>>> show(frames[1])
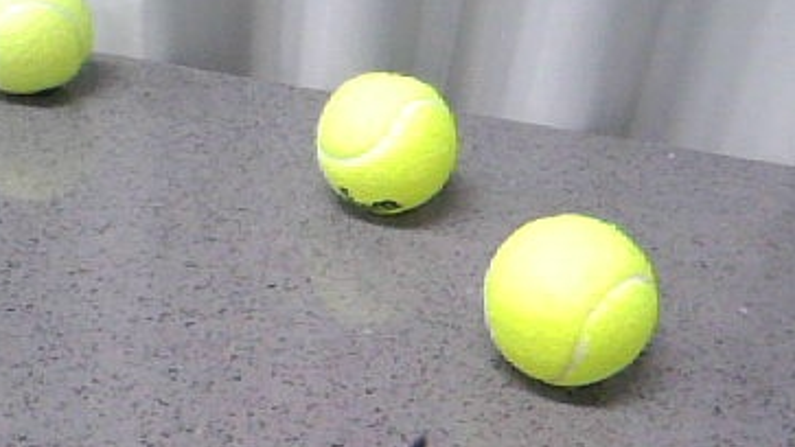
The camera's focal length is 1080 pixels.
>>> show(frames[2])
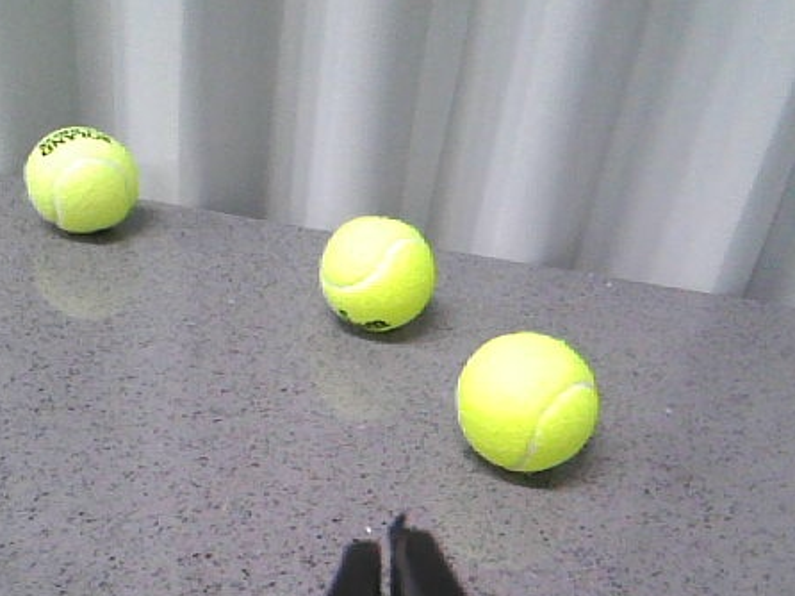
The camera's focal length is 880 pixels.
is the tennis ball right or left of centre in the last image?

Right.

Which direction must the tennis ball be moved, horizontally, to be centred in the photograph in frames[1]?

Left.

